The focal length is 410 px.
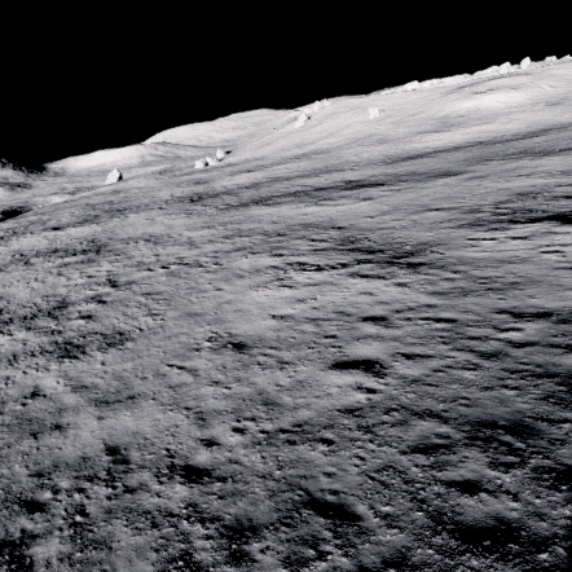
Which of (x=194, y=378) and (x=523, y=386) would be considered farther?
(x=194, y=378)

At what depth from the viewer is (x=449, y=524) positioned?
6.83 m

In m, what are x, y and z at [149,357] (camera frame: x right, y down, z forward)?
(-5.15, 2.70, 15.28)

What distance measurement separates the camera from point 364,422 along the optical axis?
9804 millimetres

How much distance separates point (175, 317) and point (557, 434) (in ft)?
47.9

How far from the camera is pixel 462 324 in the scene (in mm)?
13412

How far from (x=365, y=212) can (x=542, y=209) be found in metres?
11.1

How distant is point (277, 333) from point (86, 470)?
7.57 meters

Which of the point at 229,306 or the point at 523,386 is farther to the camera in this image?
the point at 229,306

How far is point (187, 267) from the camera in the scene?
1022 inches

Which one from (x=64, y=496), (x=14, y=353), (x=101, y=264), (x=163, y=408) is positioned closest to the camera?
(x=64, y=496)

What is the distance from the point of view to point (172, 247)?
31823 millimetres

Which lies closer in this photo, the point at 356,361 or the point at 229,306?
the point at 356,361

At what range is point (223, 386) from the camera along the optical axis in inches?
493

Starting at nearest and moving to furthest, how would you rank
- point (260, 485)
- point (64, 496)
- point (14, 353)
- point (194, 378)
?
point (260, 485) < point (64, 496) < point (194, 378) < point (14, 353)

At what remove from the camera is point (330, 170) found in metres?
59.5

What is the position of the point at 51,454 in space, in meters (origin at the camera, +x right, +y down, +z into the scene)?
(-6.36, 4.56, 10.84)

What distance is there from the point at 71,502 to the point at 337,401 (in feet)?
21.9

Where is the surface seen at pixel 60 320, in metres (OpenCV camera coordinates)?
(-11.73, 1.78, 20.91)

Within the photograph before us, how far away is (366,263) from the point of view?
68.0 ft

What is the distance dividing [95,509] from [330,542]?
5269 millimetres

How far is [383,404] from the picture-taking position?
10334mm

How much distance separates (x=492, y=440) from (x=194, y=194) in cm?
6001
